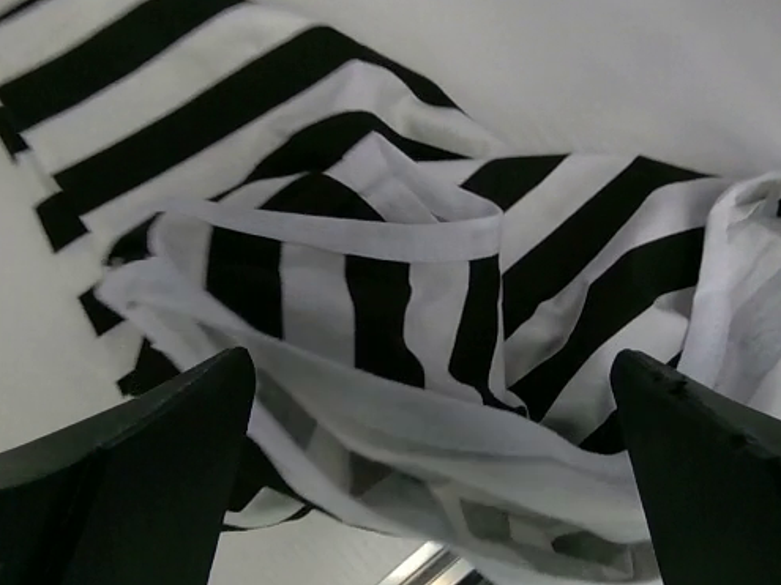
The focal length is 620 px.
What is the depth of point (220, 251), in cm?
17.6
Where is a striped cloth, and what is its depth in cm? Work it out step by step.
Location: (133, 89)
Endpoints: (5, 145), (684, 336)
Span in pixels = sqrt((684 - 5)^2 + (336 - 145)^2) = 705 px
Real span: about 26.8 cm
Distance from the camera = focal length * real span / span in pixels = 620 * 26.8 / 705 = 23.6 cm
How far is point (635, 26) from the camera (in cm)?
26.0
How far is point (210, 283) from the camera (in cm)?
17.1
